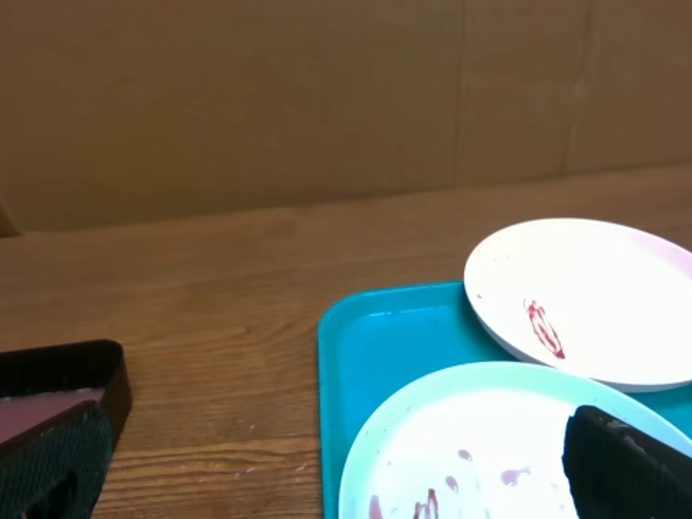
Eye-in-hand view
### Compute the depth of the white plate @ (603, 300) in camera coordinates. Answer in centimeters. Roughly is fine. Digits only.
37

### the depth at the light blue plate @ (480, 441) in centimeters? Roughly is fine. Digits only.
27

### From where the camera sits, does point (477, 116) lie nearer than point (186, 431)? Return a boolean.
false

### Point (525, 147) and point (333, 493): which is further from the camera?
point (525, 147)

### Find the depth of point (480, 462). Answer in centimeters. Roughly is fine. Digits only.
26

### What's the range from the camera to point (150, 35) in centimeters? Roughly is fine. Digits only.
50

